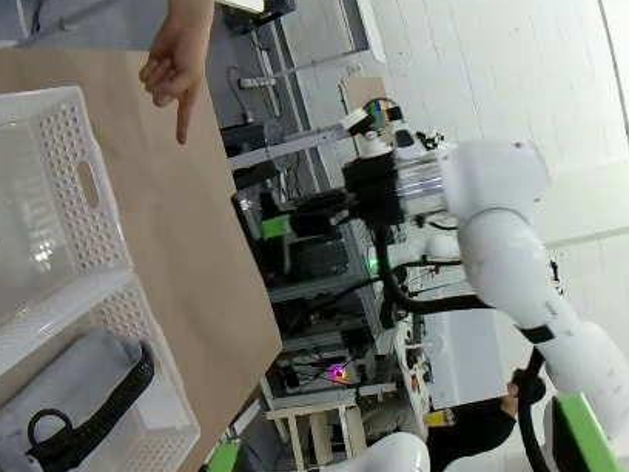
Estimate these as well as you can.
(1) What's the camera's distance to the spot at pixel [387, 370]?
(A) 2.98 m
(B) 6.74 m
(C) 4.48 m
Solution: A
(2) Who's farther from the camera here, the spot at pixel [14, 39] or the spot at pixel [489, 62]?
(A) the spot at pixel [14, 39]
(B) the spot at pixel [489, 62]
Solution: B
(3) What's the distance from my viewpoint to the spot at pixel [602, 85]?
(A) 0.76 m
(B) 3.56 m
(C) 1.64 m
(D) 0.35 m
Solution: B
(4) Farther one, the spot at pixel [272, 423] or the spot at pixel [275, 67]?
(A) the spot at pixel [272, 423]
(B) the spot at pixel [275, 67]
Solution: B
